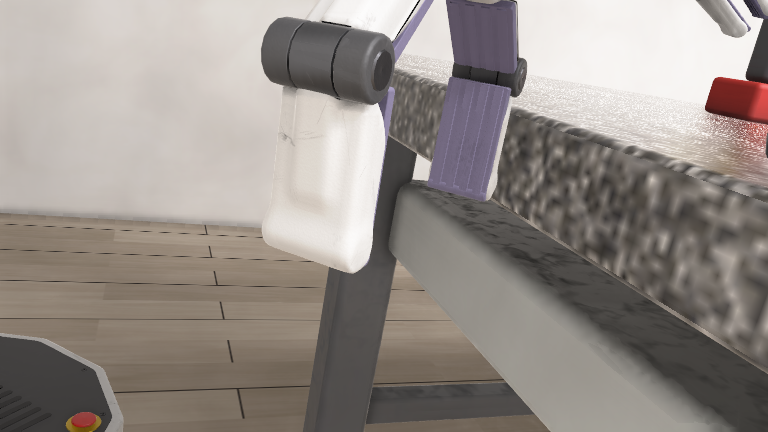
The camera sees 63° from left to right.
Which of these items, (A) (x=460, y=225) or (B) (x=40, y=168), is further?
(B) (x=40, y=168)

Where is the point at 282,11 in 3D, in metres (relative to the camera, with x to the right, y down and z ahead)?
(-0.392, -0.789, 2.424)

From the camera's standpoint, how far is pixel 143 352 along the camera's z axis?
5.263 feet

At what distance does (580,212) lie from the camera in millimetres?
305

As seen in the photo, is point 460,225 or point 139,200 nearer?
point 460,225

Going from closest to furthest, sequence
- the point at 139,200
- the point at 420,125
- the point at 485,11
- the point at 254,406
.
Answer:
the point at 485,11 < the point at 420,125 < the point at 254,406 < the point at 139,200

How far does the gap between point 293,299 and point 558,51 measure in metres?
1.700

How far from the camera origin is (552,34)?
2.827 m

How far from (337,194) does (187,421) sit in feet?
4.524

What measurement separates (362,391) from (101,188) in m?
1.772

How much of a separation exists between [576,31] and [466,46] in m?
2.871

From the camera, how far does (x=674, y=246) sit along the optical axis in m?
0.250

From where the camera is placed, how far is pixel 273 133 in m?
2.565

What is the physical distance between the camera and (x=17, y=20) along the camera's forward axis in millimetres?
2156

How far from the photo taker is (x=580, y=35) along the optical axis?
2874 millimetres

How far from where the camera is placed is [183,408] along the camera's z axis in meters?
1.415

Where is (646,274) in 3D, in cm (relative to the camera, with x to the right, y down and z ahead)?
(11.0, 2.4, 26.3)

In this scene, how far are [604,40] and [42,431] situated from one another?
2.766 meters

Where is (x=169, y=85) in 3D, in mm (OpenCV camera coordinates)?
(-812, -494, 2379)

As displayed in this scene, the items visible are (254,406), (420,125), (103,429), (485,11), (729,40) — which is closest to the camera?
(485,11)

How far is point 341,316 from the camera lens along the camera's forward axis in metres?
0.992

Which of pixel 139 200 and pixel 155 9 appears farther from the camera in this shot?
pixel 139 200

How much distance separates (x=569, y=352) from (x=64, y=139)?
2.258m
